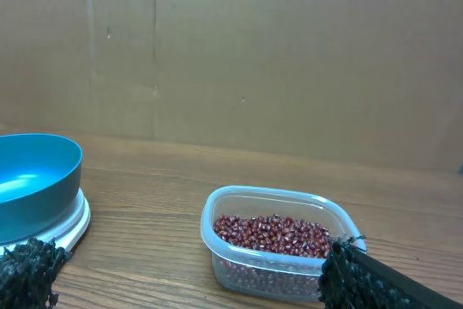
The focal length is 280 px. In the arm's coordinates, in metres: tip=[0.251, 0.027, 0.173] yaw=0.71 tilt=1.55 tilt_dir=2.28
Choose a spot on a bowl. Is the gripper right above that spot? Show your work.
Bowl: at (3, 185)
Where the gripper would land: below the image
Error right in the image ≈ -0.247 m
Error up in the image ≈ 0.239 m
Image right, in the arm's axes = (cos(yaw), sin(yaw)) = (cos(0.71), sin(0.71)) = (0.758, 0.652)
Image up, in the arm's axes = (-sin(yaw), cos(yaw)) = (-0.652, 0.758)
Move = error right × image right + error up × image up = -0.247 × (0.758, 0.652) + 0.239 × (-0.652, 0.758) = (-0.343, 0.020) m
New position = tip + move = (0.251, 0.027) + (-0.343, 0.020) = (-0.092, 0.047) m
Distance to move = √((-0.343)² + 0.020²) = 0.344 m
Lined up (within 0.02 m)? 0.344 ≥ 0.02, so no
